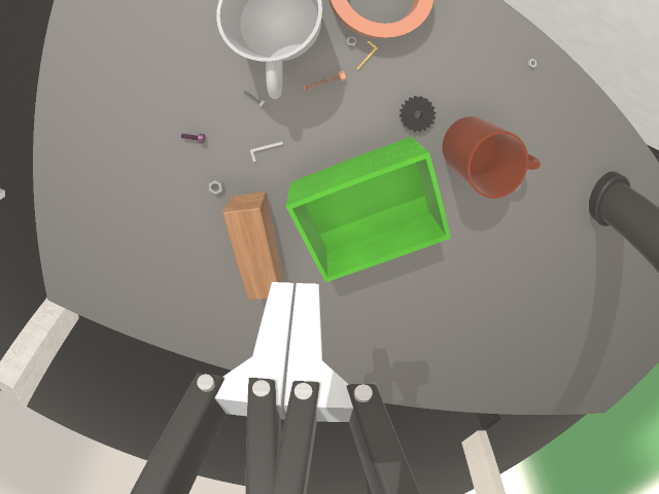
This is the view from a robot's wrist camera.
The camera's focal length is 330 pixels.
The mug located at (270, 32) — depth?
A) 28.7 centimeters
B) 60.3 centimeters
A) 28.7 centimeters
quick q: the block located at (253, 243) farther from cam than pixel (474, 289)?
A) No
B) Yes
A) No
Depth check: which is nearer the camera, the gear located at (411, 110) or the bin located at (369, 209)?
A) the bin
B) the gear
B) the gear
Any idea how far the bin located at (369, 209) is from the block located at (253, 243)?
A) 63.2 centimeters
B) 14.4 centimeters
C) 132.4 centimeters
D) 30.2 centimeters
B) 14.4 centimeters
